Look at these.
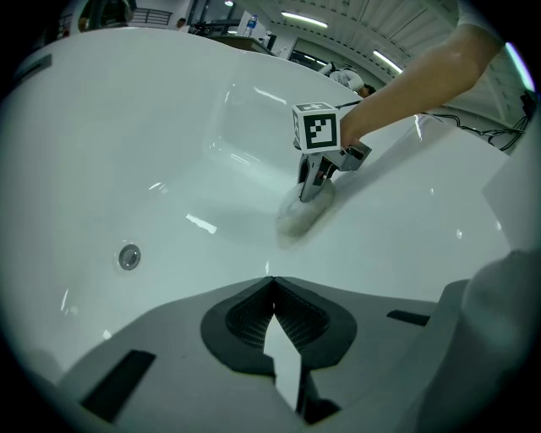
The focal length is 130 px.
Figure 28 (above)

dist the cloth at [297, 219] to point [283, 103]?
47.6 centimetres.

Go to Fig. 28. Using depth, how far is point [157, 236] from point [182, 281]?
13.4 centimetres.

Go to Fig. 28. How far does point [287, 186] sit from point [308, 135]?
34.9 centimetres.

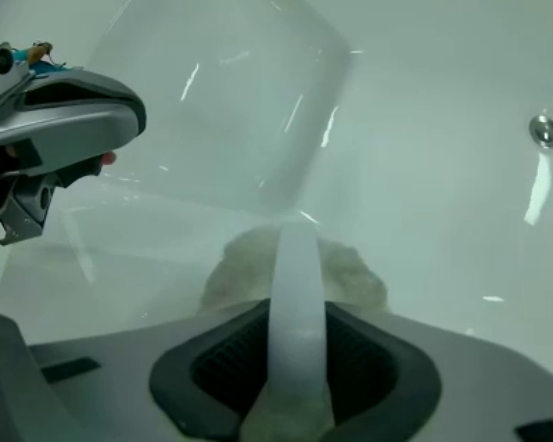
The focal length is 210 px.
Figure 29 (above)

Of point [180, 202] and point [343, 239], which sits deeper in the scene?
Point [180, 202].

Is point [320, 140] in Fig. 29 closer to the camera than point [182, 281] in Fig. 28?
No.

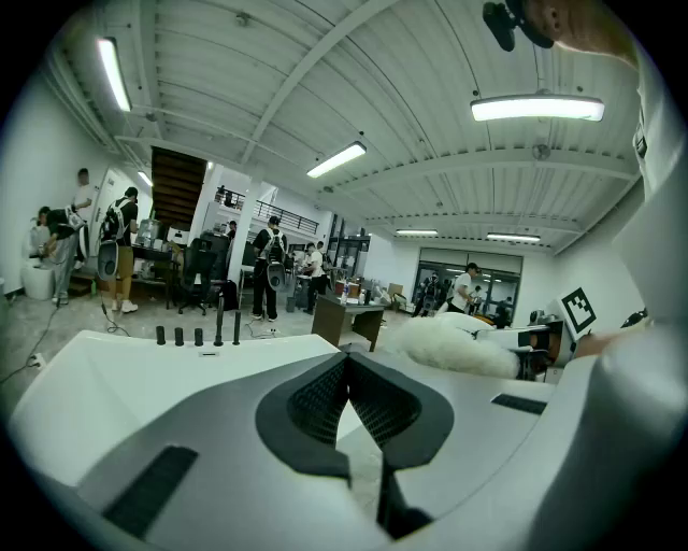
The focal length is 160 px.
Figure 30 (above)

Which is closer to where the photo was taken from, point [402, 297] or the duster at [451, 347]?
The duster at [451, 347].

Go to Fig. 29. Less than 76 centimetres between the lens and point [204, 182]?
Yes.

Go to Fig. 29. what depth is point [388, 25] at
28.3 centimetres.

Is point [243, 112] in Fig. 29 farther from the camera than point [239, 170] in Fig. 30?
No.

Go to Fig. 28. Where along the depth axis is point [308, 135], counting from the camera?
18.0 centimetres.

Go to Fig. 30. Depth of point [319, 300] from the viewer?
181.0 centimetres.

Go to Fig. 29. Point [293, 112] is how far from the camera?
44.8 centimetres.

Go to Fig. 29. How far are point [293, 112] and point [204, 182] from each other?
25.7 centimetres.

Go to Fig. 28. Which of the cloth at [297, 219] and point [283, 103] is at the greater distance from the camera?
Point [283, 103].

